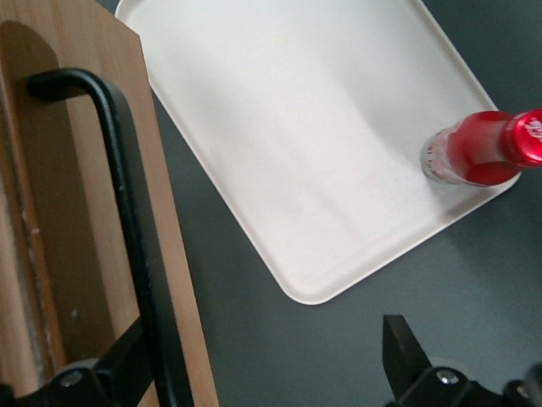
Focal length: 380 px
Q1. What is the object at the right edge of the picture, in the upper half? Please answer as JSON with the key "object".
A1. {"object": "bottle with a red cap"}

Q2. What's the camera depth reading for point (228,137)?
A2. 16 inches

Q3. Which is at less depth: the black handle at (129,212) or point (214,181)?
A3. The black handle at (129,212)

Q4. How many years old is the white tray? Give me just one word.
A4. Unknown

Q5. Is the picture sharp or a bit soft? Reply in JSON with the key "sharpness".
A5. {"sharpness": "a bit soft"}

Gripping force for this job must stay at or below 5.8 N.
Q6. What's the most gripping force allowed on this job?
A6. The most gripping force allowed is 5.8 N.

